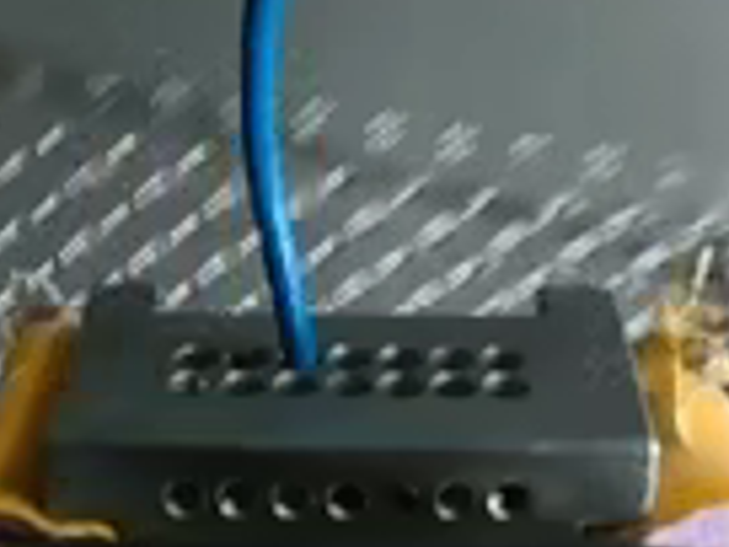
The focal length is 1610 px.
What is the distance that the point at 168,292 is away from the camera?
0.459 m

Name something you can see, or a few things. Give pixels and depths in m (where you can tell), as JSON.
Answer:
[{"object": "blue cable", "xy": [270, 24]}, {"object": "grey connector", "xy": [340, 415], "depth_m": 0.110}]

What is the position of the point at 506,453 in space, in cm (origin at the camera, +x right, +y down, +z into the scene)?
(1.0, 1.2, 10.8)

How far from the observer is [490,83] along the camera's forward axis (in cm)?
43.3

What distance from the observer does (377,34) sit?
43.2cm

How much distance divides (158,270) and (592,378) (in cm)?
35.1

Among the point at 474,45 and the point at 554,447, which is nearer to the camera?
the point at 554,447

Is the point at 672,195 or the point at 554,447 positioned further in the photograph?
the point at 672,195

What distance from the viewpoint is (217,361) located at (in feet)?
0.378

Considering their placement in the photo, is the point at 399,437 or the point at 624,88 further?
the point at 624,88

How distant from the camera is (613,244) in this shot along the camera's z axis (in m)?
0.444

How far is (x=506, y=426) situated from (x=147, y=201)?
1.149ft

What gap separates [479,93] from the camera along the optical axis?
43.5 cm

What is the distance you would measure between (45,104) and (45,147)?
12 mm

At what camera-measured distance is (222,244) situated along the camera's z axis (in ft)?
1.488

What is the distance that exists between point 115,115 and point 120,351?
33.7cm

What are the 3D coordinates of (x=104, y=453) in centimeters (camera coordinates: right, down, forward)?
(-1.7, 1.2, 10.7)

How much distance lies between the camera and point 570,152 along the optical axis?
0.437 metres
